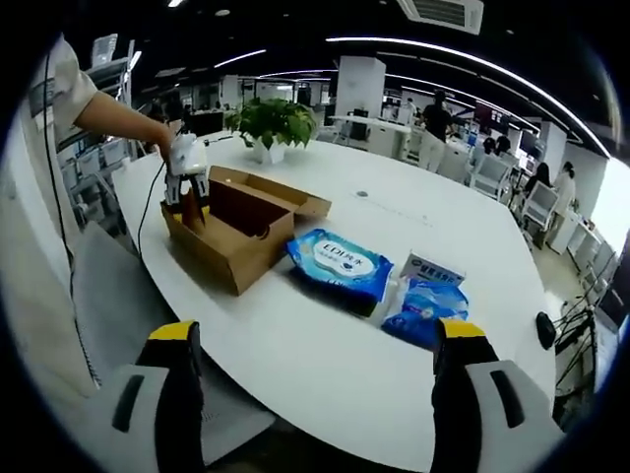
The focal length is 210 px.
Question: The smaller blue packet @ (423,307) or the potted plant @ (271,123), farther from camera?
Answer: The potted plant

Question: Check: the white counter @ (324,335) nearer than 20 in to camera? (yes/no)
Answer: Yes

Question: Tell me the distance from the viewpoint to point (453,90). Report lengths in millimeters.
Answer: Around 3950 mm

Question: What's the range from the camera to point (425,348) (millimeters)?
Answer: Around 254 mm

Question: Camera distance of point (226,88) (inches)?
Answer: Around 183.6 in

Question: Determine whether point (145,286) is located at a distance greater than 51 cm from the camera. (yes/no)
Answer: No

